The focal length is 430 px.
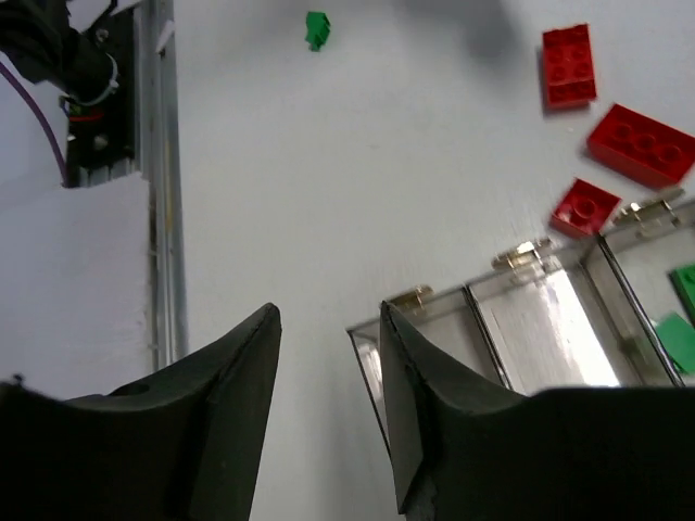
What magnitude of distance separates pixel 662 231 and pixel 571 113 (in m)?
0.110

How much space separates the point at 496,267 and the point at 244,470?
0.219 m

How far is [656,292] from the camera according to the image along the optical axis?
274 millimetres

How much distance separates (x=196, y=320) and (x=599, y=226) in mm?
335

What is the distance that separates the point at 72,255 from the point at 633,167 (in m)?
0.524

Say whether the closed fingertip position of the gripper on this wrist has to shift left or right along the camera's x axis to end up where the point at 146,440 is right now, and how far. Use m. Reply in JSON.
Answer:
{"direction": "left", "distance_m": 0.018}

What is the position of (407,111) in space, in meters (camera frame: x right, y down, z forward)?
(0.052, -0.134, 0.366)

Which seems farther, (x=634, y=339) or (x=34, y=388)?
(x=34, y=388)

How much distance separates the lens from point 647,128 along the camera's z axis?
279mm

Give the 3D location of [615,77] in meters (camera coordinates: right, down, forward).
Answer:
(0.199, -0.141, 0.314)

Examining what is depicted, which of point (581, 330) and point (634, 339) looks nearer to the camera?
point (634, 339)

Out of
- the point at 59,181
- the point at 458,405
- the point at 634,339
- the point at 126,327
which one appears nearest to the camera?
the point at 458,405

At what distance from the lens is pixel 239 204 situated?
15.87 inches

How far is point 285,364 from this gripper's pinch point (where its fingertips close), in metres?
0.216

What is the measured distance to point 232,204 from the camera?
40.5 centimetres

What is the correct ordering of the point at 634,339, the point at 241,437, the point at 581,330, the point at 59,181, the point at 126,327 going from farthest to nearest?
1. the point at 59,181
2. the point at 126,327
3. the point at 581,330
4. the point at 634,339
5. the point at 241,437

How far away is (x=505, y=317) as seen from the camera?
0.992 ft

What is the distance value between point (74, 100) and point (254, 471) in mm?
534

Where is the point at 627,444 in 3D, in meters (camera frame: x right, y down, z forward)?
(0.021, 0.013, 0.031)

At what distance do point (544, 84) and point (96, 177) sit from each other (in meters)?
0.464

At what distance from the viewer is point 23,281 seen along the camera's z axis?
475 millimetres

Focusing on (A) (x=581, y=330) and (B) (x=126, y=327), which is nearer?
(A) (x=581, y=330)

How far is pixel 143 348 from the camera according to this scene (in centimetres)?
39.7

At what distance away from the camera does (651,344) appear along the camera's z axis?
221 mm

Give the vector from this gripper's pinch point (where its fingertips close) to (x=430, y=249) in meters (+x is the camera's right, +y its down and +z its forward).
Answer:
(0.071, -0.030, 0.182)

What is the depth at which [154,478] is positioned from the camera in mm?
58

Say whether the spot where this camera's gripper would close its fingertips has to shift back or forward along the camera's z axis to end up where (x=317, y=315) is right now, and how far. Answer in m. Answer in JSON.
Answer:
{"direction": "forward", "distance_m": 0.201}
